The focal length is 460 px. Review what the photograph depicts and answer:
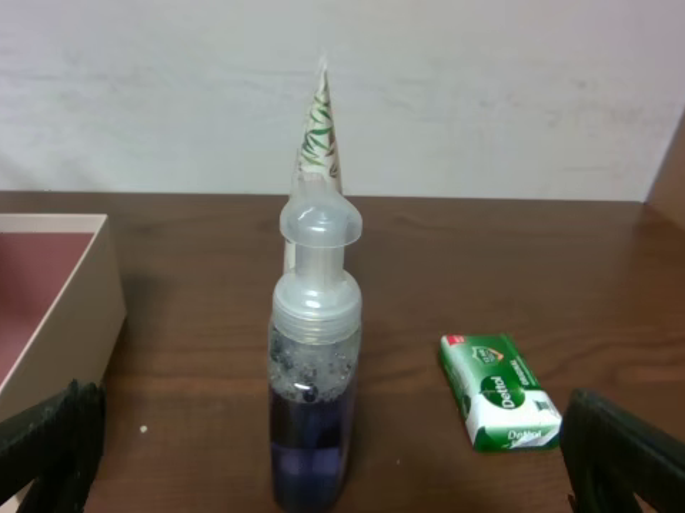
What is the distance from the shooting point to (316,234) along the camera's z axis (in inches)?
6.64

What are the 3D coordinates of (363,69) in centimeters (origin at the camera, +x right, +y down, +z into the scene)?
(2.4, -22.0, 54.2)

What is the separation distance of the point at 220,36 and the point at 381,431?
439 mm

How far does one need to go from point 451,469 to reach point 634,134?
0.56m

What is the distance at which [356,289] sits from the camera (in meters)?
0.20

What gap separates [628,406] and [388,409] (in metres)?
0.17

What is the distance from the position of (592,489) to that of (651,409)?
1.019ft

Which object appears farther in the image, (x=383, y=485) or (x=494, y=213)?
(x=494, y=213)

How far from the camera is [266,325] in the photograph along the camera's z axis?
382 millimetres

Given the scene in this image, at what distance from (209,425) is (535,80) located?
1.774ft

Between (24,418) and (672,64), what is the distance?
2.450ft

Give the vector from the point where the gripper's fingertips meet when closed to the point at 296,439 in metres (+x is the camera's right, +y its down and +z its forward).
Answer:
(-0.019, 0.050, 0.119)

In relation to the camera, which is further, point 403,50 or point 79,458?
point 403,50

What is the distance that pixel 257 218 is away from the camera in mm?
549

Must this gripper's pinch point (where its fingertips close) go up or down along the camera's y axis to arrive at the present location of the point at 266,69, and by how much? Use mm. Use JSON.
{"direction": "up", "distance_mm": 250}

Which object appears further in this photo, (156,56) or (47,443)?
(156,56)

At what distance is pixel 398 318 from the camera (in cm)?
40.4

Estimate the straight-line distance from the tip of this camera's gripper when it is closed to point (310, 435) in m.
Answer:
0.13

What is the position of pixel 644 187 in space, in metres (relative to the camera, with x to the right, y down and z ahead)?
(0.440, -0.101, 0.681)

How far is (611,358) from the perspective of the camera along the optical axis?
37.9cm

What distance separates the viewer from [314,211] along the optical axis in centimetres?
16.9

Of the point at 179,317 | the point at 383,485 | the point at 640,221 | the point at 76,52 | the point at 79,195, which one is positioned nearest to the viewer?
the point at 383,485

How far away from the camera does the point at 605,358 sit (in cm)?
37.9

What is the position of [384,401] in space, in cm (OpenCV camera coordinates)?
(2.9, 10.0, 32.2)

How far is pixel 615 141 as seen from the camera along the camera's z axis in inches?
25.00

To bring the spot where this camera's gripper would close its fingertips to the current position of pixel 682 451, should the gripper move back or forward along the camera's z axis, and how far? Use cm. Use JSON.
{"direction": "back", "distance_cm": 2.5}

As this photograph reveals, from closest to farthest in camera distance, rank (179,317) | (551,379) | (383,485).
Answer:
(383,485), (551,379), (179,317)
